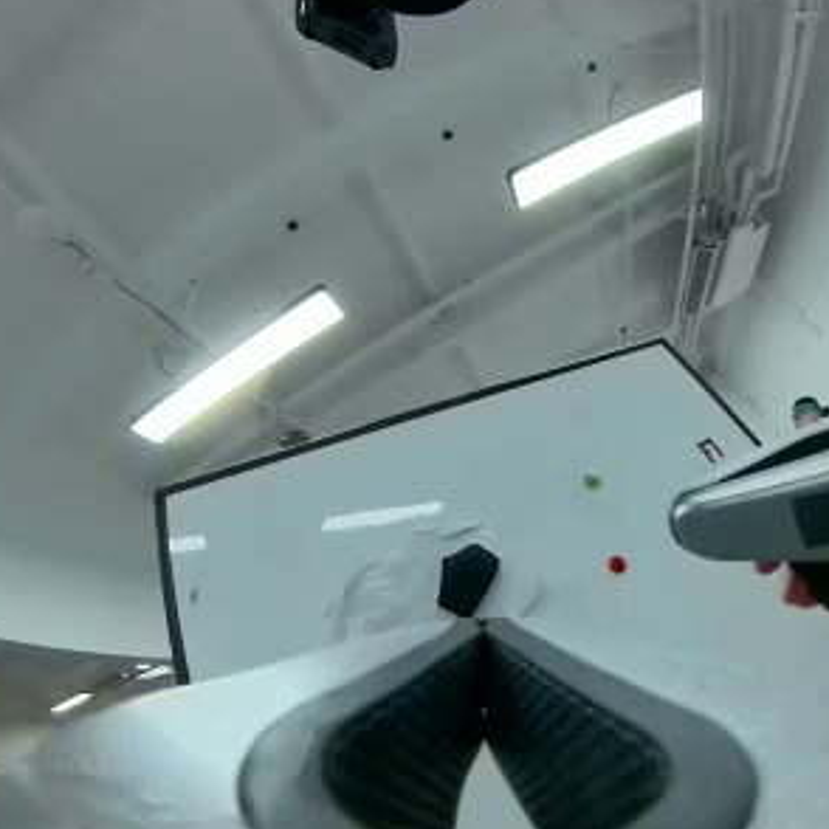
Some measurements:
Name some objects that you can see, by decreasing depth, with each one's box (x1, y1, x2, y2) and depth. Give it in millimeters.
ceiling light: [510, 90, 702, 209]; 1965 mm
ceiling light: [133, 288, 344, 443]; 1935 mm

